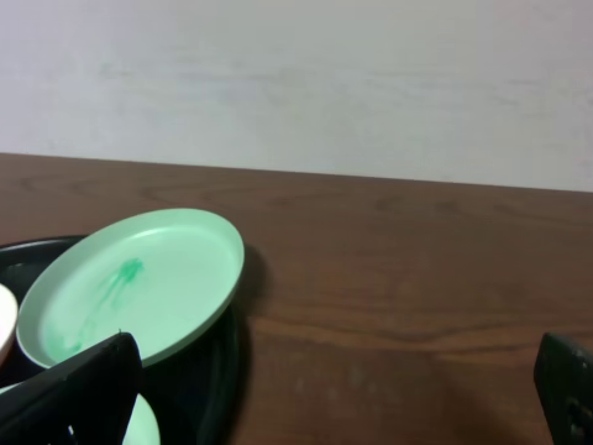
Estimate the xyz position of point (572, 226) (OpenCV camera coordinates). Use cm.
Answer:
(34.1, 0.5, 46.5)

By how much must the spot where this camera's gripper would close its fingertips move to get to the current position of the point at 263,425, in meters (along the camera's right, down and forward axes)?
(-0.029, 0.099, 0.171)

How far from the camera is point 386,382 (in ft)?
0.948

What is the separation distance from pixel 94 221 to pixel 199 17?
0.976 ft

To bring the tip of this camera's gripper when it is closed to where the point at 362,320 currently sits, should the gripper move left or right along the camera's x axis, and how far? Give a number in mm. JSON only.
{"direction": "right", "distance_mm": 50}

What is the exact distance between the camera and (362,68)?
52.8cm

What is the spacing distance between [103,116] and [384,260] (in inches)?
19.62

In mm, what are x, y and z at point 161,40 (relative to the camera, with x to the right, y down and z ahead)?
(-186, -252, 568)

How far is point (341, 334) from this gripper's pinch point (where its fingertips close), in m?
0.247

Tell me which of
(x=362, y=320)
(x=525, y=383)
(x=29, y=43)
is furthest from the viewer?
(x=29, y=43)

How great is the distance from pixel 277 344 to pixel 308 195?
271 millimetres

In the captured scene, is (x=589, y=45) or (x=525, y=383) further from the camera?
(x=589, y=45)

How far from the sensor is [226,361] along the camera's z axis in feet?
0.989

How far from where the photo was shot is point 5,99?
0.671 meters

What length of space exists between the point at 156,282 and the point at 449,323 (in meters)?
0.258

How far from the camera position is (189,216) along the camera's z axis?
410mm

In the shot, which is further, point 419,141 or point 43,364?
point 419,141

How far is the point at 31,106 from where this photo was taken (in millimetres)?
667

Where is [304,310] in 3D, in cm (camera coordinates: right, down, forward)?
(0.8, 7.9, 36.0)

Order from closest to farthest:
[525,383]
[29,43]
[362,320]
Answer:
[525,383] < [362,320] < [29,43]

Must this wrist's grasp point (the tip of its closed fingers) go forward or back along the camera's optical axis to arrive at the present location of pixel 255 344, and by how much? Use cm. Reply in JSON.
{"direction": "forward", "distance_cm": 23.3}

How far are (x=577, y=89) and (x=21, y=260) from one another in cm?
67.0

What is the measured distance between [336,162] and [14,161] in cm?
53.1

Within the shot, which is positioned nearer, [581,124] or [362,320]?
[362,320]

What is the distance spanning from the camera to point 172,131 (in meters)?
0.636

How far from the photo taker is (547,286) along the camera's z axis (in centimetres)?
37.3

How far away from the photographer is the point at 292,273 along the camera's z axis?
1.340 ft
